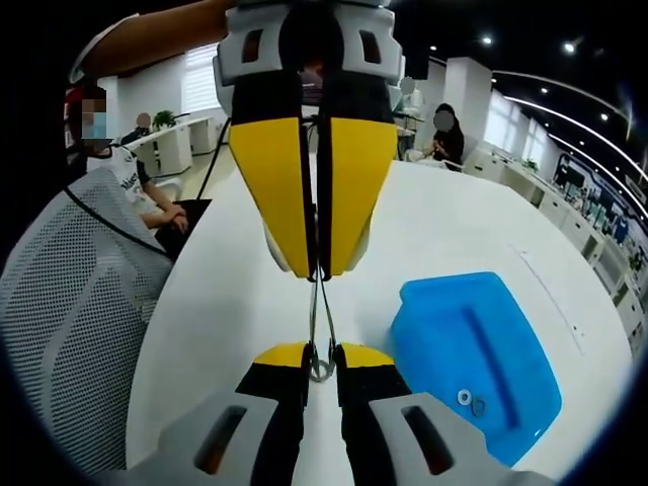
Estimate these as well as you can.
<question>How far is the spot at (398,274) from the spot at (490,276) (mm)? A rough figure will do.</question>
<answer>106 millimeters.</answer>
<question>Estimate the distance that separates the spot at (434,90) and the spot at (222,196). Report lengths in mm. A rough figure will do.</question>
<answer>4710 millimeters.</answer>
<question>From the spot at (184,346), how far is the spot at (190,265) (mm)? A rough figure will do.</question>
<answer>106 millimeters.</answer>
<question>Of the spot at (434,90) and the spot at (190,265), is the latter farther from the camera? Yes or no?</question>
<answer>No.</answer>
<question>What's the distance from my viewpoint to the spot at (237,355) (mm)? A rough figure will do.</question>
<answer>146 millimeters.</answer>
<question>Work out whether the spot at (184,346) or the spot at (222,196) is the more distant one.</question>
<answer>The spot at (222,196).</answer>
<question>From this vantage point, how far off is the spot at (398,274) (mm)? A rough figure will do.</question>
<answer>235 millimeters.</answer>
